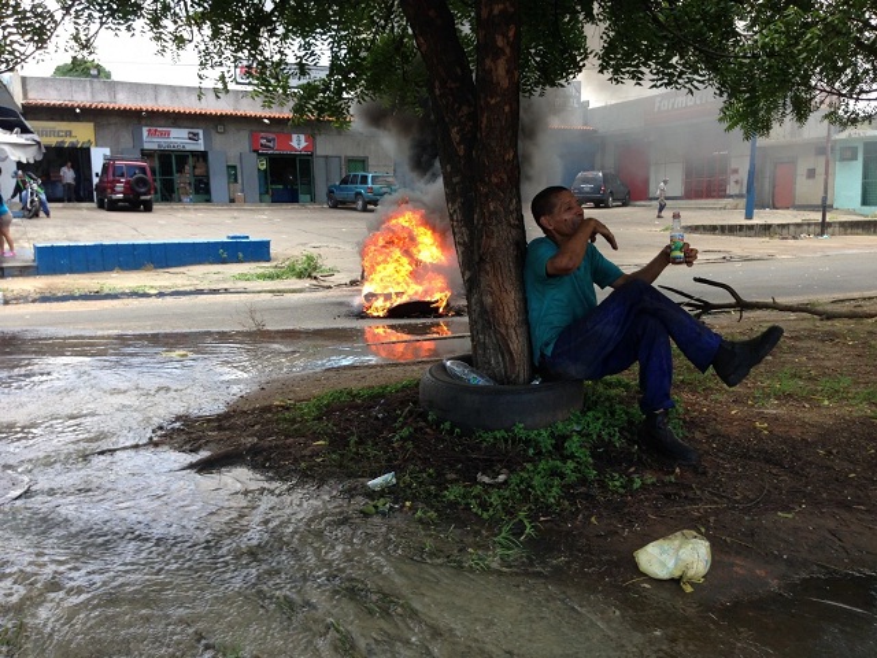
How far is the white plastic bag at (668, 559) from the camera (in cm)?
284.0
